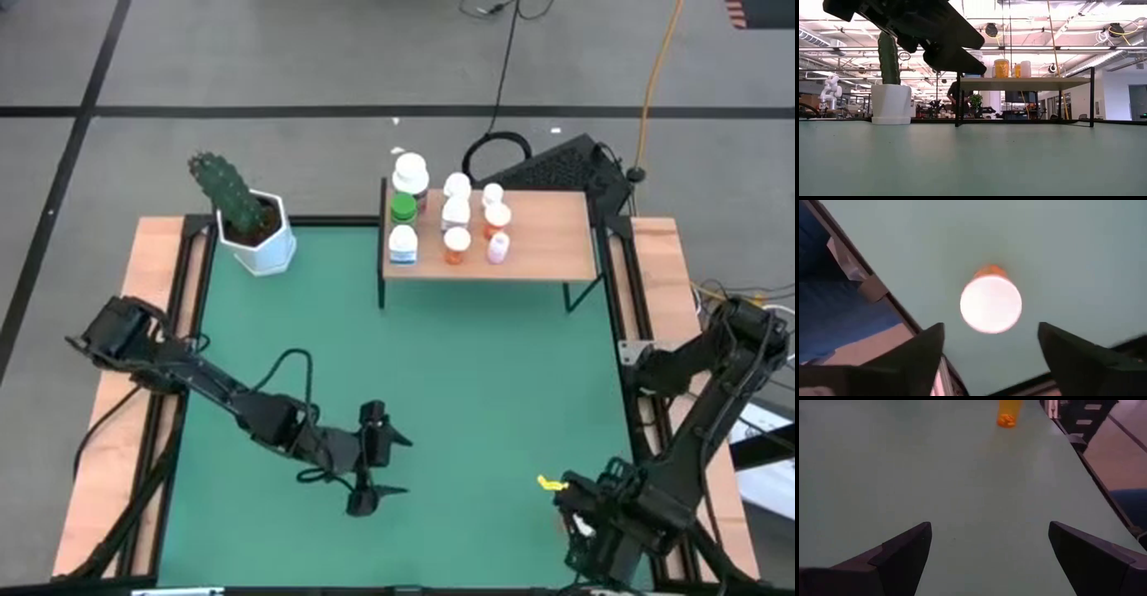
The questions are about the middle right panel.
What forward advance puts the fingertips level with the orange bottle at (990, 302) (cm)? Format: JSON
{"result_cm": 1.6}
